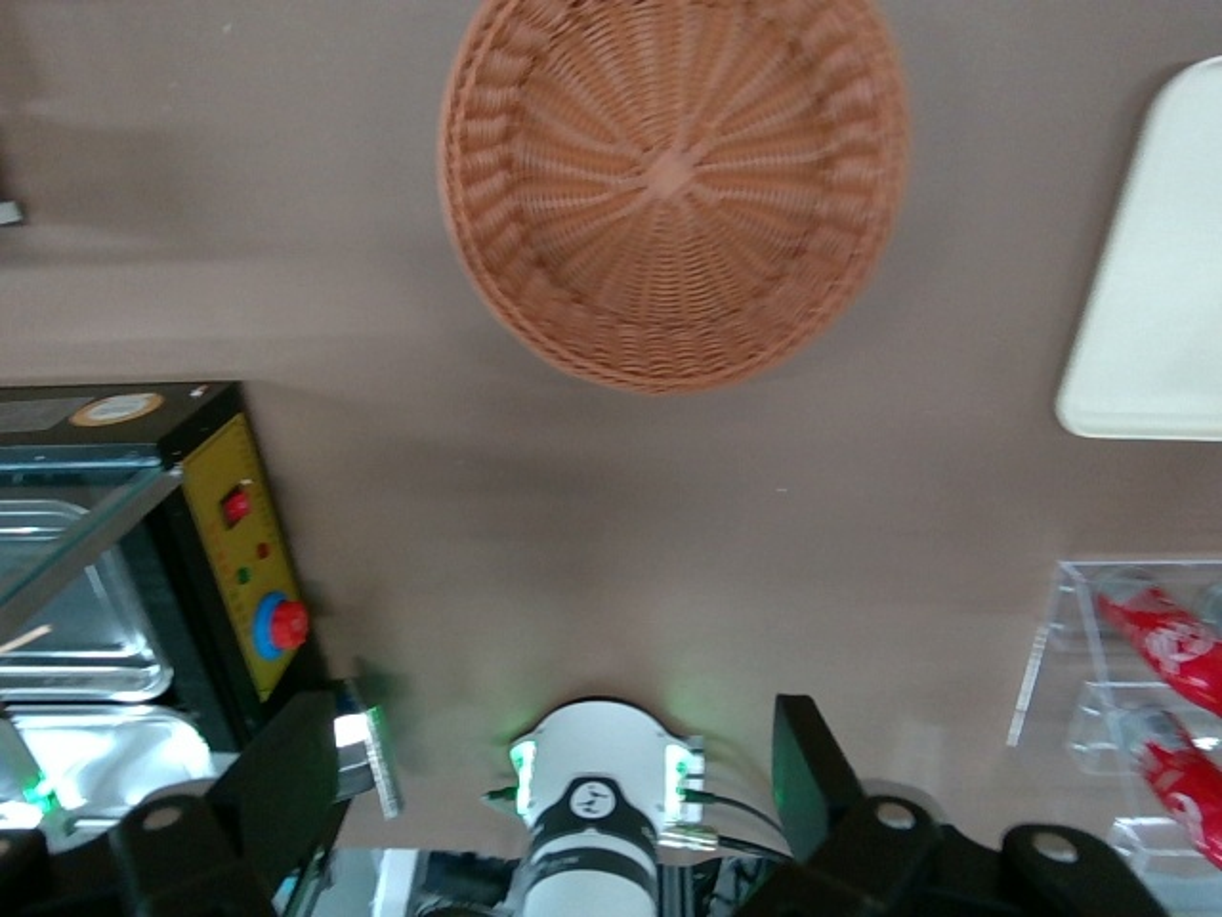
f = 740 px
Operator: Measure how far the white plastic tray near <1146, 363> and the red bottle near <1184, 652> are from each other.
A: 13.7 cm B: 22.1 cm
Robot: B
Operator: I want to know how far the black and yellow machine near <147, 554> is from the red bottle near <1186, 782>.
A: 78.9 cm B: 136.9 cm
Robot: A
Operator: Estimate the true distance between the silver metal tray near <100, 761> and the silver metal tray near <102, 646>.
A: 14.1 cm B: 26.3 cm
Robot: A
